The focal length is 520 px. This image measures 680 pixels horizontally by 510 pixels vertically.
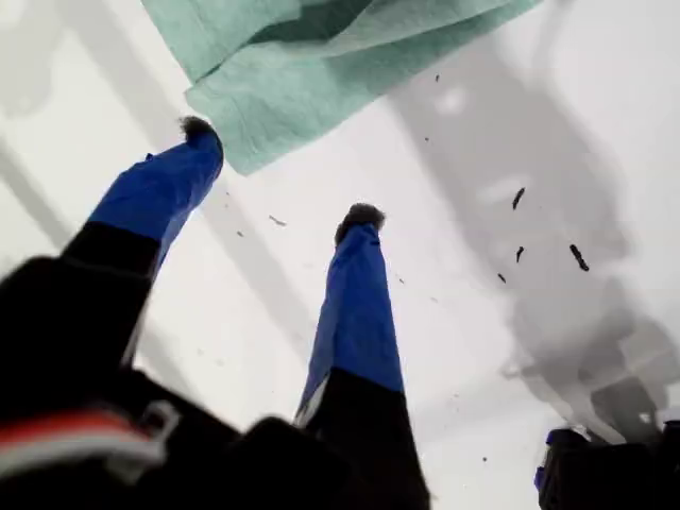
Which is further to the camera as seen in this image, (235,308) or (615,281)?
(235,308)

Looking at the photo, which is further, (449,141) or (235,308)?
(235,308)

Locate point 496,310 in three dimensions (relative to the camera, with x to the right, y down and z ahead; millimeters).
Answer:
(80, 28, 259)

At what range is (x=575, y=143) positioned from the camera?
0.665ft

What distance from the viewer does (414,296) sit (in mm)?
277

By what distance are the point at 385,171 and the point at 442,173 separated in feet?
0.090

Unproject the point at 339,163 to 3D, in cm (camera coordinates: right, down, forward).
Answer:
(0.2, -4.5, 25.4)

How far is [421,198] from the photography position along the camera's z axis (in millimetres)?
246

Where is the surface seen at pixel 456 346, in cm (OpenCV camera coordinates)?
(6.5, 5.0, 28.2)

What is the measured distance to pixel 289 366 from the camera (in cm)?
34.2

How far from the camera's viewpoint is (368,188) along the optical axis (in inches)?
10.05

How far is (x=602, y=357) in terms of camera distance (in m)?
0.248

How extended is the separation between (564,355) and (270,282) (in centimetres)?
16.4

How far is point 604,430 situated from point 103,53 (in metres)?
0.330

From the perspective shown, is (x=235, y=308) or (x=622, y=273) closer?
(x=622, y=273)

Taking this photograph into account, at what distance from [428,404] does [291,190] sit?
0.153m

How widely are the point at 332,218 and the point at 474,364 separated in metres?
0.111

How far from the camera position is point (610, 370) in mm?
251

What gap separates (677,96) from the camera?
180mm

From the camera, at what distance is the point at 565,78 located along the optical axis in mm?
196

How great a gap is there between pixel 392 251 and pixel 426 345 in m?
0.062
